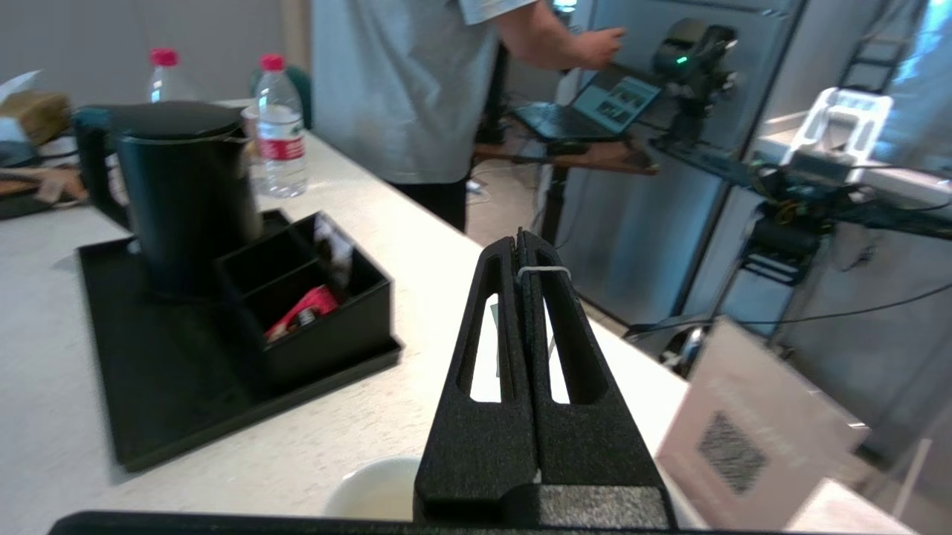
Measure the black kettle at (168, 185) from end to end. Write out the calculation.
Actual span: about 21.1 cm
Edge pixels: (155, 103), (188, 298)
Apparent span = sqrt((188 - 155)^2 + (298 - 103)^2) = 198 px
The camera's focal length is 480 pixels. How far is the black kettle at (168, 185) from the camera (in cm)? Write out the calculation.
Distance from the camera = focal length * actual span / apparent span = 480 * 21.1 / 198 = 51.2 cm
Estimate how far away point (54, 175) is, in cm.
68.1
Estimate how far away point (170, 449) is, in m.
0.371
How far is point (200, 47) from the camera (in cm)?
148.5
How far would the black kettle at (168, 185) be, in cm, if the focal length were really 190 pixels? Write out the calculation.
Distance from the camera = focal length * actual span / apparent span = 190 * 21.1 / 198 = 20.2 cm
